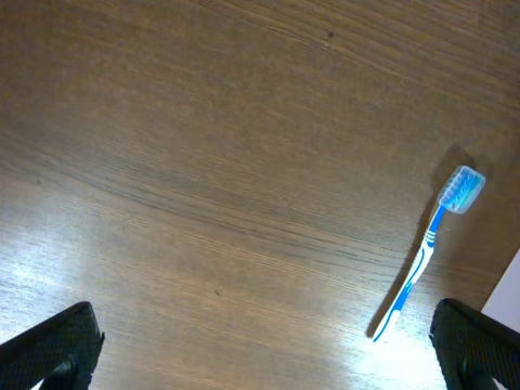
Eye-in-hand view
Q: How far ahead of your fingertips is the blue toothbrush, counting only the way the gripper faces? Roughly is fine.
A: 18 cm
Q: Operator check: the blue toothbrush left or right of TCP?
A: Right
